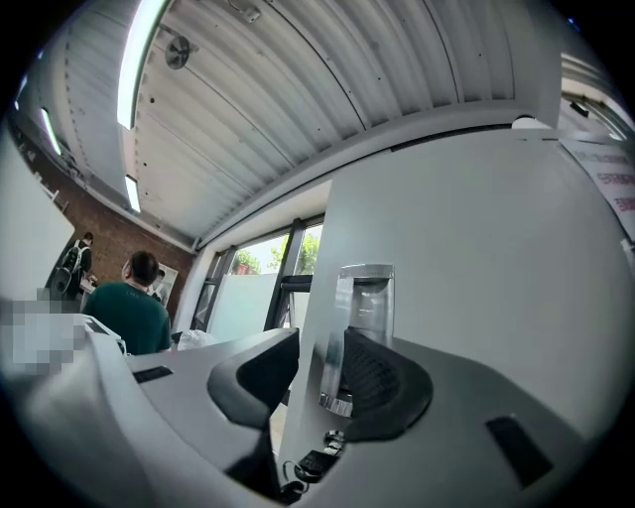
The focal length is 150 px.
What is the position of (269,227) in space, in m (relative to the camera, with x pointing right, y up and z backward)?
(-0.623, 0.344, -1.784)

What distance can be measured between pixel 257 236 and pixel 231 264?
2.735 feet

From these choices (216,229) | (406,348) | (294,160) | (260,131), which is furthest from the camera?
(216,229)

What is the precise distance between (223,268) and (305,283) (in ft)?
6.79

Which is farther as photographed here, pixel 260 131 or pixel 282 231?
pixel 282 231

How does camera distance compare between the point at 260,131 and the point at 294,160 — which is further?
the point at 294,160

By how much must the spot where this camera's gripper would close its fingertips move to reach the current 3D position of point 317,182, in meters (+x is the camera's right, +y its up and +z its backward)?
(-0.016, 0.646, -1.032)

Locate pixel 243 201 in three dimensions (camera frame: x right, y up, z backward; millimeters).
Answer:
(-1055, 743, -1882)

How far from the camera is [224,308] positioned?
1.85 meters

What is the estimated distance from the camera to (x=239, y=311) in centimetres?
160.5

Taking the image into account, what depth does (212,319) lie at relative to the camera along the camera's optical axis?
1.94 meters

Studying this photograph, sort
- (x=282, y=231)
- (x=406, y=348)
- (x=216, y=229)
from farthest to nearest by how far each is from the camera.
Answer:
(x=216, y=229) > (x=282, y=231) > (x=406, y=348)

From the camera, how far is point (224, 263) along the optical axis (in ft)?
8.11

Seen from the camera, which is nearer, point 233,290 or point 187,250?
point 233,290

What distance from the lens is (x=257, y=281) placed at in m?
1.64

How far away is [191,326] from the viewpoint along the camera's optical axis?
2.39 metres

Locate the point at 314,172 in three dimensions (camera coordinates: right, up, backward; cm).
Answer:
(-4.7, 67.4, -112.0)

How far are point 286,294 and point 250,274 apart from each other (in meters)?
0.87

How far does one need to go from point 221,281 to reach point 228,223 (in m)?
0.98

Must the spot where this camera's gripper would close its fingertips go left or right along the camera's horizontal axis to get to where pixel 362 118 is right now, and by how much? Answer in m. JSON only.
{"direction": "right", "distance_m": 0.315}

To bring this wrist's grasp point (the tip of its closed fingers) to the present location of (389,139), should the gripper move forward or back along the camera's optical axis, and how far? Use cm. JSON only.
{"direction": "forward", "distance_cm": 67.9}

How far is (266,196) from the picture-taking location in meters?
1.46

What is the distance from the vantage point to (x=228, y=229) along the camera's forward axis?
2.13m

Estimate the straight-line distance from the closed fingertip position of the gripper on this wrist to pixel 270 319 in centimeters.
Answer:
117.8

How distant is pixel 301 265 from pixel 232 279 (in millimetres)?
1356

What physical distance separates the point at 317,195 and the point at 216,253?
3008 mm

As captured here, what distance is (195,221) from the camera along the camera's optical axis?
8.333 feet
